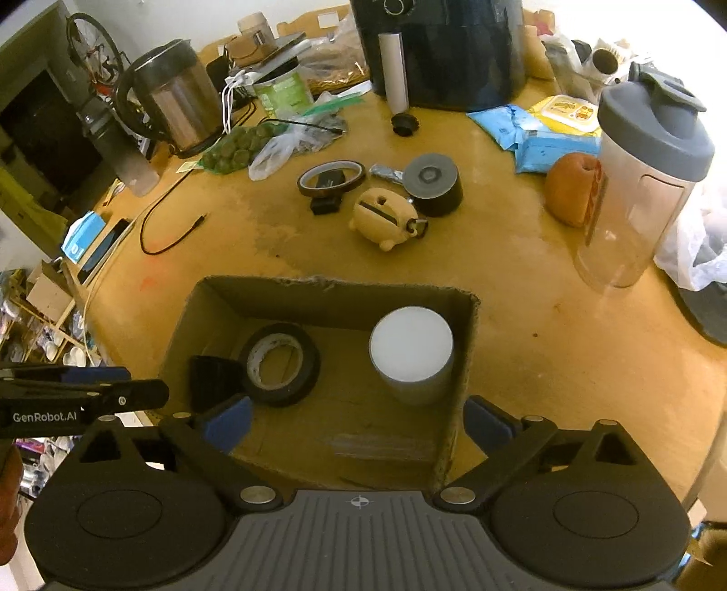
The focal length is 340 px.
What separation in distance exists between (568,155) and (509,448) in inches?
12.76

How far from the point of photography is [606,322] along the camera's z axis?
241 millimetres

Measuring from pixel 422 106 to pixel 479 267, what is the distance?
0.337m

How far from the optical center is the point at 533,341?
254 millimetres

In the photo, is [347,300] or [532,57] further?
[532,57]

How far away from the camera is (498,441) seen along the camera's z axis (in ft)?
0.322

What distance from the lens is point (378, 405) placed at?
0.258 meters

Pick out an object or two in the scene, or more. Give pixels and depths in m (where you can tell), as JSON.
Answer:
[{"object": "tan piggy bank", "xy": [386, 218], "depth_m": 0.312}, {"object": "bench", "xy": [523, 318], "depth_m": 0.266}, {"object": "thin tape ring", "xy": [332, 180]}, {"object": "shaker bottle", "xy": [645, 191]}, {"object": "can", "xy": [411, 357], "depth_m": 0.204}, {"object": "grey-topped black cylinder", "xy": [434, 184], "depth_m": 0.310}]

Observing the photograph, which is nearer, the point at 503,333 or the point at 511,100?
the point at 503,333

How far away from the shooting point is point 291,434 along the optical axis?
0.262 metres

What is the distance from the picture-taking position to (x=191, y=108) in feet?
1.790

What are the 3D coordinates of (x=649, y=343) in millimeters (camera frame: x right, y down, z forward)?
(256, 24, 219)

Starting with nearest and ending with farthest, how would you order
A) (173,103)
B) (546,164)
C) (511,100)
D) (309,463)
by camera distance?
(309,463), (546,164), (511,100), (173,103)

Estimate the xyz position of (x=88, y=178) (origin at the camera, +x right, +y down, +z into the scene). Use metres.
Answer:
(-2.860, -1.449, 2.513)

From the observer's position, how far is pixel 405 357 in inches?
8.08

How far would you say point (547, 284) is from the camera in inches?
10.83

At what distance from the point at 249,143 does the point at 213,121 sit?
219 mm

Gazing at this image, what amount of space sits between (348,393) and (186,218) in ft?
1.323
